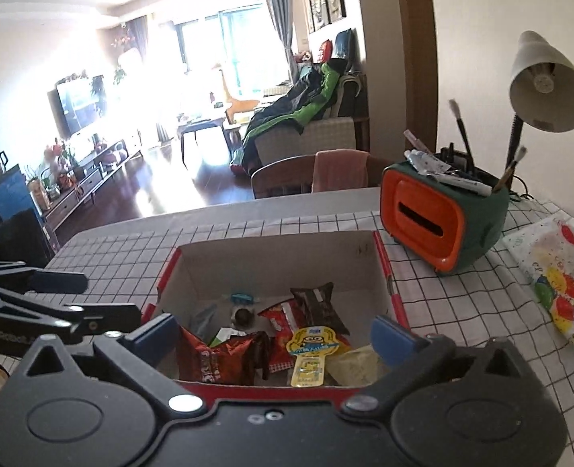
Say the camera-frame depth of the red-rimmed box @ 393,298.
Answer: about 0.9 ft
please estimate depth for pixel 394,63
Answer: about 6.0 ft
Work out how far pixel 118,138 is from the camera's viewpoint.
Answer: about 12.5 ft
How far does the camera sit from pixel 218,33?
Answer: about 13.1 ft
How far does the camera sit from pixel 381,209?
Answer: about 1.7 ft
